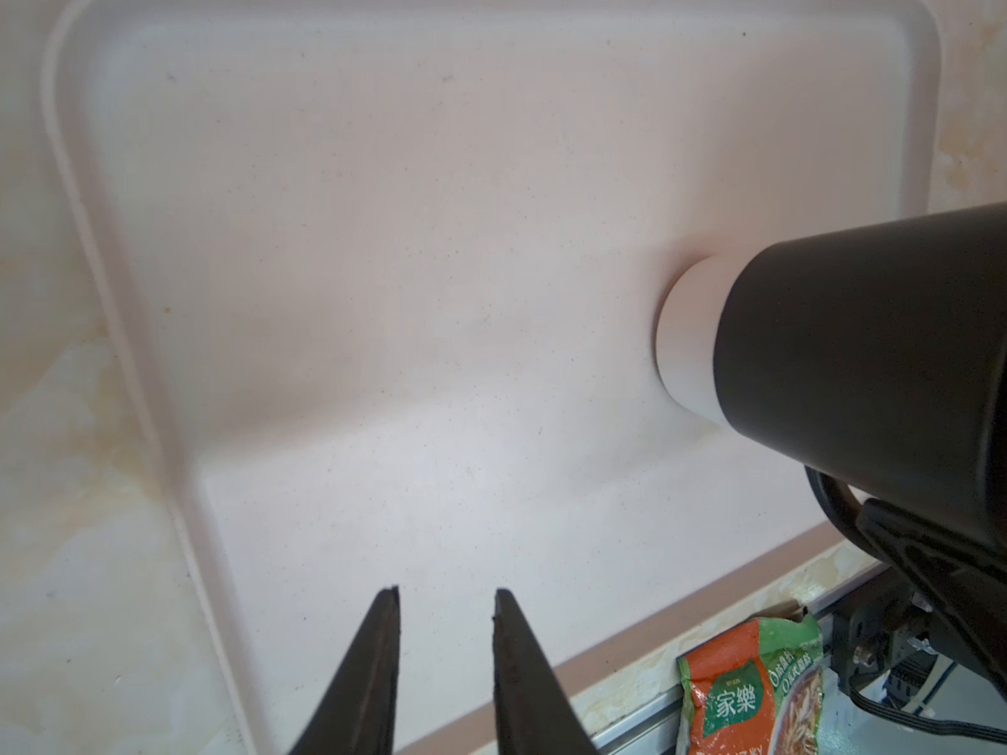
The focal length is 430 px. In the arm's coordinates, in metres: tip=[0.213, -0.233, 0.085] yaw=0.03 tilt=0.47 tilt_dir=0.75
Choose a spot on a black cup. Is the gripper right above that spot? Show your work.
Black cup: pixel (874, 334)
Spot straight below the gripper: (380, 481)
Error right in the image ~ 0.114 m
Error up in the image ~ 0.054 m
Image right, in the arm's axes = (cos(yaw), sin(yaw)) = (cos(0.03), sin(0.03)) = (1.000, 0.030)
Image up, in the arm's axes = (-sin(yaw), cos(yaw)) = (-0.030, 1.000)
Move = error right * image right + error up * image up = 0.114 * (1.000, 0.030) + 0.054 * (-0.030, 1.000) = (0.112, 0.057) m
New position = tip + move = (0.213, -0.233) + (0.112, 0.057) = (0.325, -0.176) m
Length of the move = sqrt(0.112**2 + 0.057**2) = 0.126 m
Lined up (within 0.02 m)? 0.126 >= 0.02, so no
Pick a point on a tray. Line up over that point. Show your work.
Tray: pixel (304, 190)
Spot straight below the gripper: (380, 481)
Error right in the image ~ -0.021 m
Error up in the image ~ 0.094 m
Image right, in the arm's axes = (cos(yaw), sin(yaw)) = (cos(0.03), sin(0.03)) = (1.000, 0.030)
Image up, in the arm's axes = (-sin(yaw), cos(yaw)) = (-0.030, 1.000)
Move = error right * image right + error up * image up = -0.021 * (1.000, 0.030) + 0.094 * (-0.030, 1.000) = (-0.024, 0.093) m
New position = tip + move = (0.213, -0.233) + (-0.024, 0.093) = (0.189, -0.140) m
Length of the move = sqrt((-0.024)**2 + 0.093**2) = 0.096 m
Lined up to begin with (within 0.02 m)? 0.096 >= 0.02, so no
